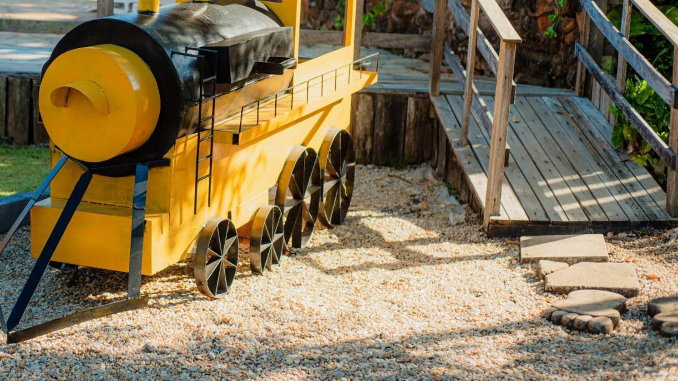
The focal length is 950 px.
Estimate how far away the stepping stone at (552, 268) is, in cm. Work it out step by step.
Endpoints: (537, 276), (566, 262)
Real span ≈ 17.4 cm
Span in pixels = √((566 − 537)² + (276 − 262)²) = 32 px
Distance = focal length × real span ÷ span in pixels = 950 × 17.4 ÷ 32 = 516.6 cm
